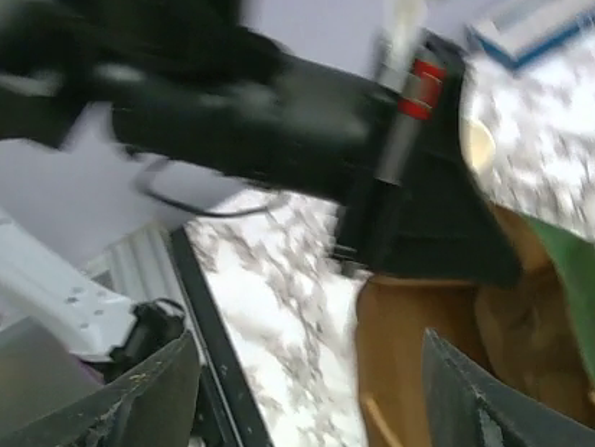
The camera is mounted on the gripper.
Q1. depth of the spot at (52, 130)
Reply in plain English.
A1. Measured from the camera, the spot at (52, 130) is 9.4 in away.

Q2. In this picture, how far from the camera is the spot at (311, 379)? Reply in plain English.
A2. By my estimate, the spot at (311, 379) is 24.4 in from the camera.

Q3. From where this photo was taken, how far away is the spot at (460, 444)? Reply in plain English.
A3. The distance between the lens and the spot at (460, 444) is 3.7 in.

